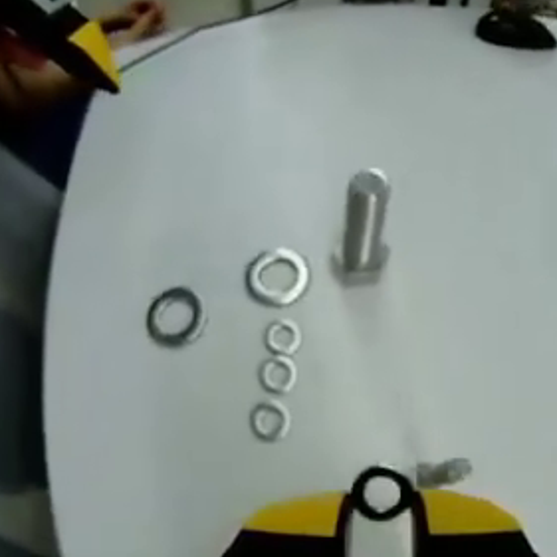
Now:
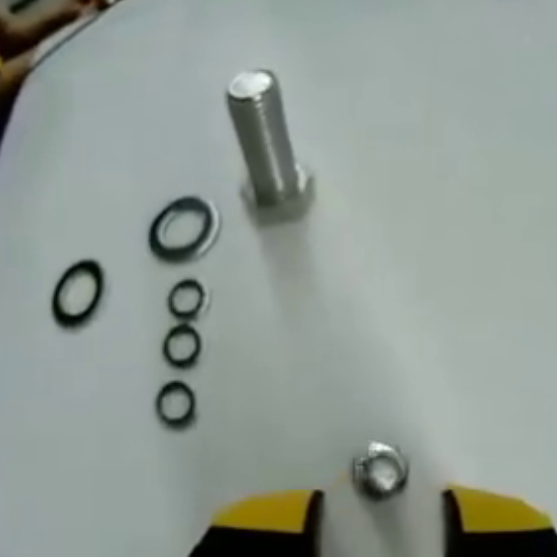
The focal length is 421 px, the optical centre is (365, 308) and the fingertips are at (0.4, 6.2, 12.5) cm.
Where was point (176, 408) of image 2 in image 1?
[269, 425]
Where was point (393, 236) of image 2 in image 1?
[448, 307]
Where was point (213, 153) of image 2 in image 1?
[301, 213]
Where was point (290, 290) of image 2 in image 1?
[371, 341]
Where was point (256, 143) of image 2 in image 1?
[359, 226]
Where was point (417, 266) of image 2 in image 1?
[465, 332]
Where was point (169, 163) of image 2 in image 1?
[262, 214]
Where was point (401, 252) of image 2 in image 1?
[453, 320]
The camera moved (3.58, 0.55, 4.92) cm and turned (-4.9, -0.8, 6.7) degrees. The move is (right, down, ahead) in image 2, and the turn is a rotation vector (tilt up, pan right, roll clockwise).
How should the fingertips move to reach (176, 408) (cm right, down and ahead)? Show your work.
In image 1: (269, 425)
Lens distortion: too large to triangulate
Estimated depth ≈ 14.9 cm
Right of the camera ≈ -7.4 cm
Down from the camera ≈ 3.9 cm
From the fingertips = (right, down, depth) − fingertips = (-7.4, 3.9, 14.9) − (0.4, 6.2, 12.5) = (-7.8, -2.3, 2.4) cm
Between the fingers? no
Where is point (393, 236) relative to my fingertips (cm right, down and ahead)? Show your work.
In image 1: (448, 307)
Lens distortion: small
With the camera's turn undone = (448, 307) rotated by (4.9, 0.8, -6.7) degrees = (452, 261)
Disparity in x = 452 − 393 = 59 px
Pixels from centre = 452 − 365 = 87 px
Depth = (focal length × move right − pixels from centre × move ahead) / disparity = (421 × 3.58 − 87 × 4.92) / 59 = (1507.18 − 428.04) / 59 = 1079.14 / 59 = 18.3 cm
Right of the camera = (x − centre x) × depth / focal length = (393 − 365) × 18.3 / 421 = 1.2 cm
Down from the camera = (y − centre y) × depth / focal length = (236 − 308) × 18.3 / 421 = -3.1 cm
From the fingertips = (right, down, depth) − fingertips = (1.2, -3.1, 18.3) − (0.4, 6.2, 12.5) = (0.8, -9.3, 5.8) cm
Between the fingers? no
